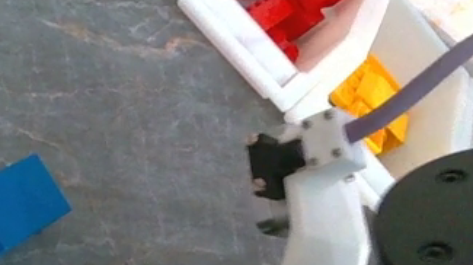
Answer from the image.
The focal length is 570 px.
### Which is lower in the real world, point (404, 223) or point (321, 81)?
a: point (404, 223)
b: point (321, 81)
b

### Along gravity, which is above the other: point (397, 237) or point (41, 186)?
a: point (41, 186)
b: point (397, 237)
b

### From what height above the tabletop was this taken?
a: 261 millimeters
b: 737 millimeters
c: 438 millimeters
a

